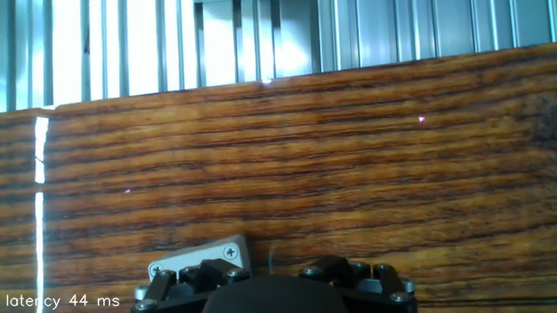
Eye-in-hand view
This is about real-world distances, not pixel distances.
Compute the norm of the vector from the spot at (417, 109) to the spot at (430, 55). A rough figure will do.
About 5 cm.
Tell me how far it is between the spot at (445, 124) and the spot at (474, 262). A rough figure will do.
About 13 cm.
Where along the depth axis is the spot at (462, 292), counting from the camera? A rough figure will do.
About 37 cm.
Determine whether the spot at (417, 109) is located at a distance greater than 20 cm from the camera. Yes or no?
Yes.
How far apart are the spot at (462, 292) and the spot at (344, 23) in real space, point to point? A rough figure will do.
About 28 cm.
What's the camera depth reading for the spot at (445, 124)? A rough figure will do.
About 38 cm.
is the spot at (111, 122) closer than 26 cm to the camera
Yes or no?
No.
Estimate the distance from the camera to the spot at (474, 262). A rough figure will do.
About 37 cm.
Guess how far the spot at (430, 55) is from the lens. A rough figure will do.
About 39 cm.
